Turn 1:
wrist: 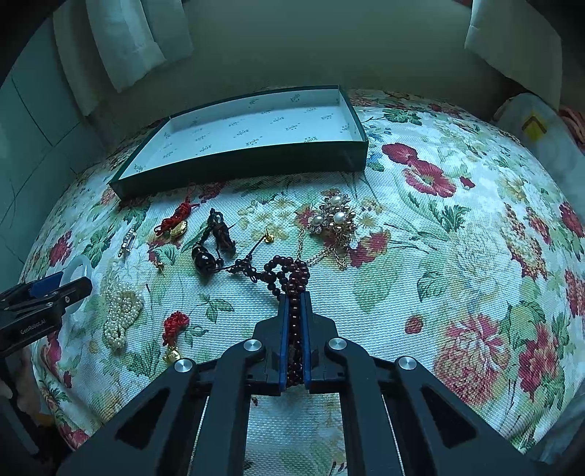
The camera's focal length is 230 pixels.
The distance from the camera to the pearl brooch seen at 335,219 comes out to 0.159 meters.
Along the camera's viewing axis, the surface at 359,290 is 0.145 meters out.
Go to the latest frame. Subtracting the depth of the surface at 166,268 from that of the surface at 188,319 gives -0.029 meters.
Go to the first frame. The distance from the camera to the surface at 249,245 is 0.177 meters.
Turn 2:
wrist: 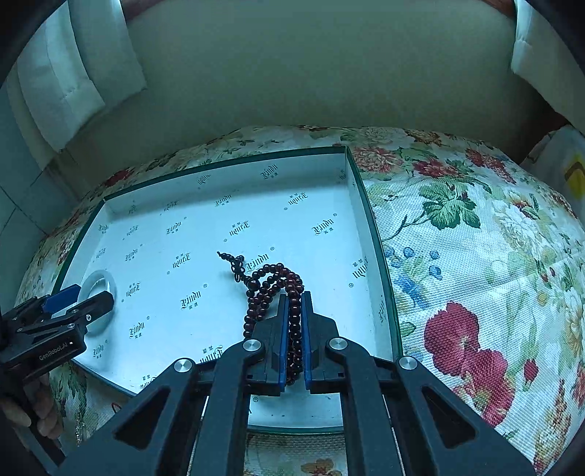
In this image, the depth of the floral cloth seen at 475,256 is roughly 0.142 meters.
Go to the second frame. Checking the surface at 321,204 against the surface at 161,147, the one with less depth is the surface at 321,204.
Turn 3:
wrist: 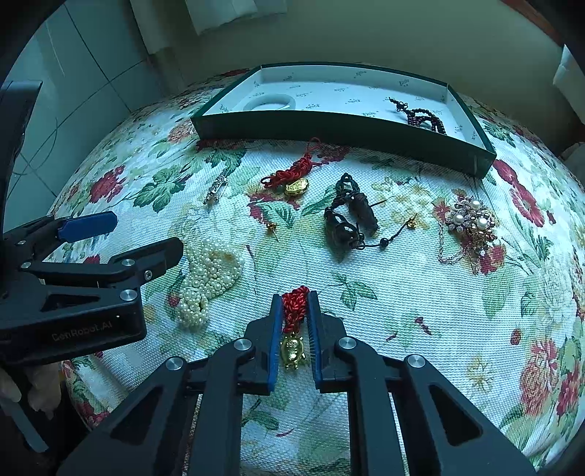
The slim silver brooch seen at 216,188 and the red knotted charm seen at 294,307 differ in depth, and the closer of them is the red knotted charm.
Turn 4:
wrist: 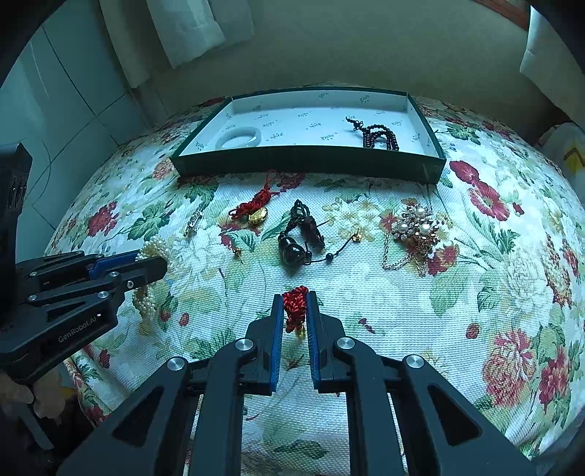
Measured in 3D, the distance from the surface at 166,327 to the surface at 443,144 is 0.397 meters.
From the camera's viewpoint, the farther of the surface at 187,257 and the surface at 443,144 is the surface at 443,144.
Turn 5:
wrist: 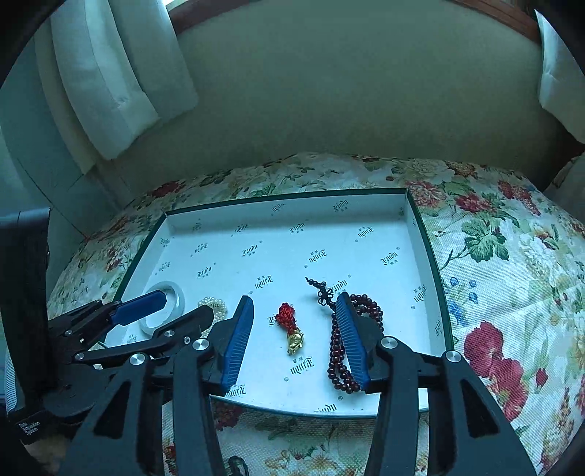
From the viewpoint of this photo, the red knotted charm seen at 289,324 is 0.176 meters away.
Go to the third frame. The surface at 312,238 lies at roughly 0.152 meters from the camera.
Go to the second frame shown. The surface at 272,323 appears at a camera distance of 0.095 meters.
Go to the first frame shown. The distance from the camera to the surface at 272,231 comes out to 0.182 meters.
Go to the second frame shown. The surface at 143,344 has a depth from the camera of 0.133 meters.
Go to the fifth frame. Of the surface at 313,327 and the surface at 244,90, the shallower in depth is the surface at 313,327.
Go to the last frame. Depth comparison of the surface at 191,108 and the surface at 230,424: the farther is the surface at 191,108.
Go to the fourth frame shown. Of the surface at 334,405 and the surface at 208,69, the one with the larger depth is the surface at 208,69.
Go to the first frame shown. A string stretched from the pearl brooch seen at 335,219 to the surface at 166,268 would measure 0.148 meters.
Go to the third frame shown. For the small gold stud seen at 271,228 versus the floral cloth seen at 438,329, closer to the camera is the floral cloth.
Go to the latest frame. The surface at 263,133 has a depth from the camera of 0.430 meters.
